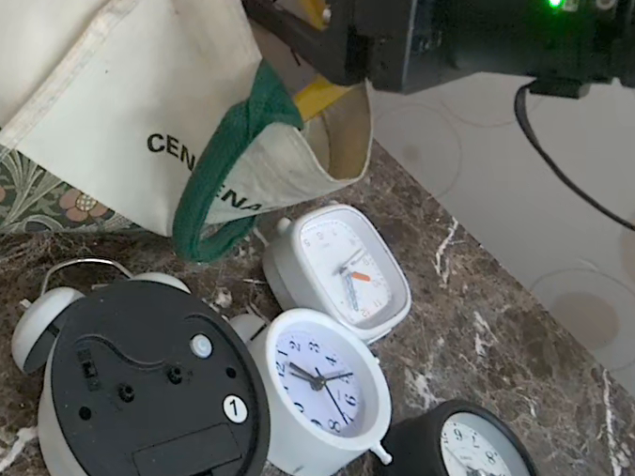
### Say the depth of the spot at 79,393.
27.8 centimetres

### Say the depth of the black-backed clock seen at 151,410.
29.8 centimetres

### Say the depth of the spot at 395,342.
51.6 centimetres

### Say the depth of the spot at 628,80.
24.1 centimetres

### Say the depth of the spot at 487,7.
24.8 centimetres

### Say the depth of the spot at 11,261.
35.0 centimetres

